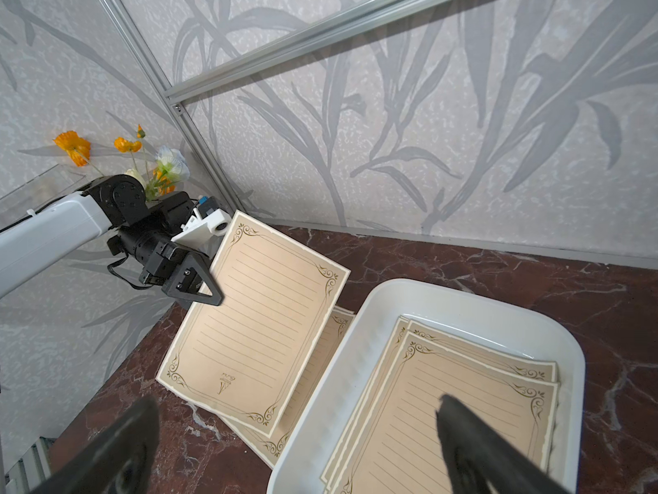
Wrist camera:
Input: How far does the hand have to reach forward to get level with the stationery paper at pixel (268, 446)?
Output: 19.1 centimeters
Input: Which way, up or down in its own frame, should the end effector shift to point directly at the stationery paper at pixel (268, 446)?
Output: down
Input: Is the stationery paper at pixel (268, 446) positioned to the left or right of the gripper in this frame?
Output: left
